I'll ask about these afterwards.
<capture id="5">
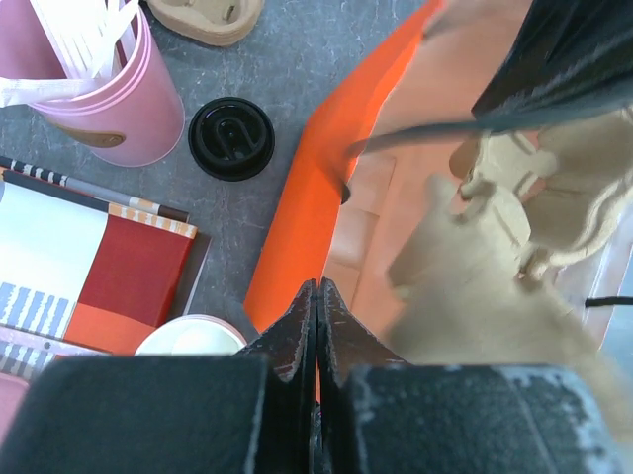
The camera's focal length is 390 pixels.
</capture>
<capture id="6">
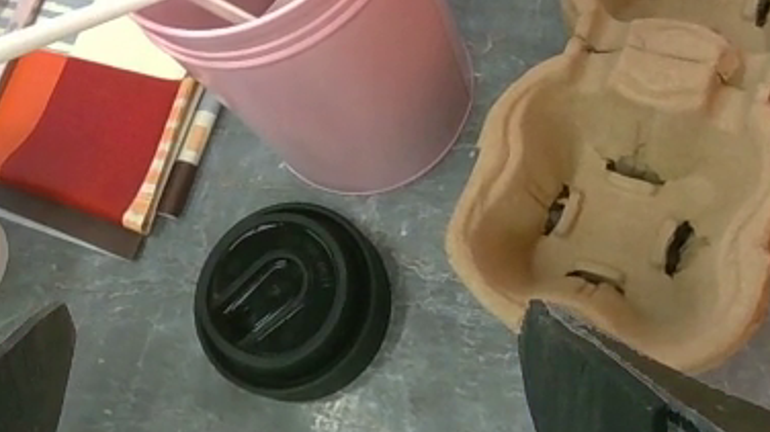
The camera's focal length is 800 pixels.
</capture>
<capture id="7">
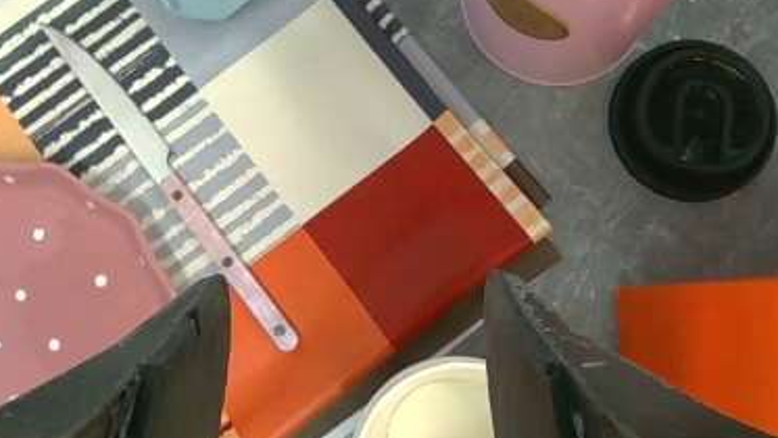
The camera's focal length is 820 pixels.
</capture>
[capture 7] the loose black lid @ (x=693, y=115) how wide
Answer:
0.090 m
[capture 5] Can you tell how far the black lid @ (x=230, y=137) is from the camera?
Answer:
0.395 m
